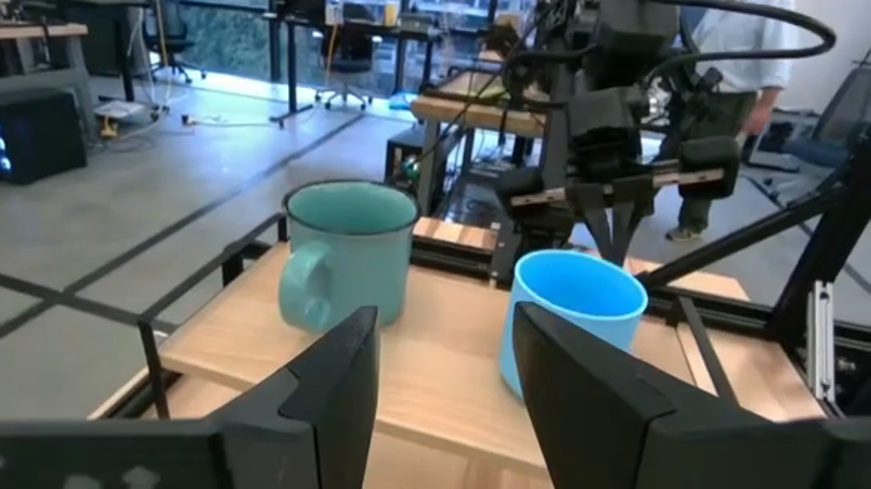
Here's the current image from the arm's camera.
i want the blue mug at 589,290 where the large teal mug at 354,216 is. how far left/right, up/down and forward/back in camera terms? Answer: Left by 17.8 cm, then up by 5.8 cm, then forward by 6.6 cm
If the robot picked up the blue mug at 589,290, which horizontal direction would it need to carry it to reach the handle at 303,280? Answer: Left
